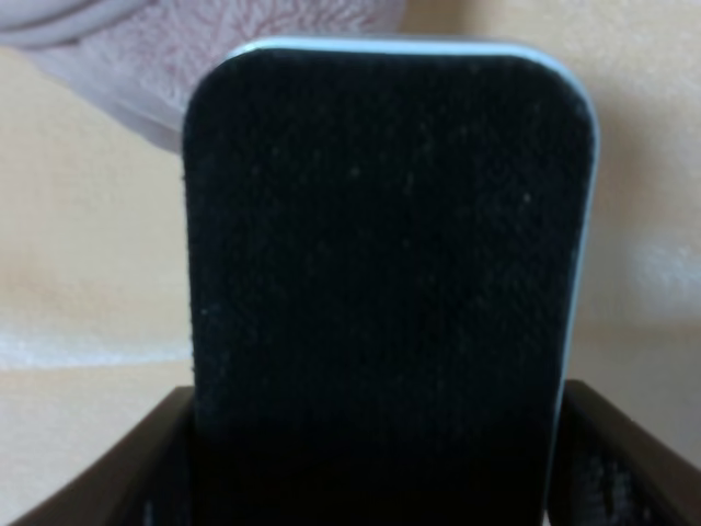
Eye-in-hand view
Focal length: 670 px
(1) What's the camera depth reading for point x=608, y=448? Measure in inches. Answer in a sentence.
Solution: The depth is 4.1 in.
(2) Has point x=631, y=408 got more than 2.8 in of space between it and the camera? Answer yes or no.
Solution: yes
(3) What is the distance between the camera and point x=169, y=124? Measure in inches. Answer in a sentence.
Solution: It's about 6.4 in away.
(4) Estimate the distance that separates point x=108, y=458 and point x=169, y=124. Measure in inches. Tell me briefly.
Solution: Looks like 3.6 in.
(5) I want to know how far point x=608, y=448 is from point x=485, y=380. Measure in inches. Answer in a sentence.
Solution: It comes to 0.9 in.
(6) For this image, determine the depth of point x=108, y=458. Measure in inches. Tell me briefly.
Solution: Maybe 3.8 in.
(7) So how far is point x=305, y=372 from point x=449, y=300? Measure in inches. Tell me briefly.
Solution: approx 1.0 in
